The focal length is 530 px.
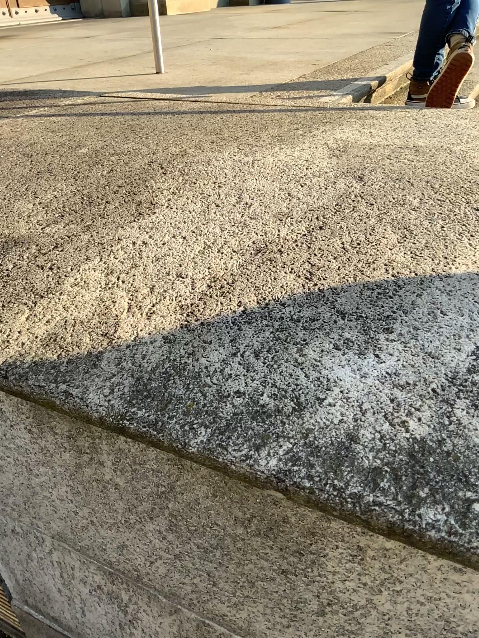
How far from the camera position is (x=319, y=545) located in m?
0.64

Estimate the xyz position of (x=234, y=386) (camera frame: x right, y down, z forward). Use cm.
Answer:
(0, 7, 52)

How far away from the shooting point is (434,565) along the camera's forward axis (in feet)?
1.88

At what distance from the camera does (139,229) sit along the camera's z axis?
846 mm

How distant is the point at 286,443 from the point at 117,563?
0.67 meters

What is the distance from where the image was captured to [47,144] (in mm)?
1324

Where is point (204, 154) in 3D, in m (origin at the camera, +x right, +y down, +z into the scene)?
(-0.07, -0.35, 1.17)

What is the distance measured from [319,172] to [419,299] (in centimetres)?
48

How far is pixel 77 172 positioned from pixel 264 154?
40cm

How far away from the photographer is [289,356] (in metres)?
0.55

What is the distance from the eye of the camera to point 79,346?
593 mm

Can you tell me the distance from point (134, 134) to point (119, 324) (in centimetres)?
90

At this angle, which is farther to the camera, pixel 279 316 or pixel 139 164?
pixel 139 164

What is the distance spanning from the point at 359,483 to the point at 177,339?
0.84ft

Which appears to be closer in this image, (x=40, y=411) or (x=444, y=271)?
(x=444, y=271)

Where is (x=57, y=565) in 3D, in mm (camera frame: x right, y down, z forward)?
(-380, 533, 1113)

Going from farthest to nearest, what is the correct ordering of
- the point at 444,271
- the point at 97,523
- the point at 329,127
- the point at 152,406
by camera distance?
the point at 329,127, the point at 97,523, the point at 444,271, the point at 152,406

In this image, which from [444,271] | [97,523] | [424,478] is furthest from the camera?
[97,523]

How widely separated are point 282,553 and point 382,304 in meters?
0.35

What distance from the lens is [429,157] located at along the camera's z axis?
1075 mm

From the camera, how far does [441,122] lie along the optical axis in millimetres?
1354

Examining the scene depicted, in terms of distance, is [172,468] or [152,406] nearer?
[152,406]

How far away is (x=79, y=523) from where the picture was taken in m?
0.95
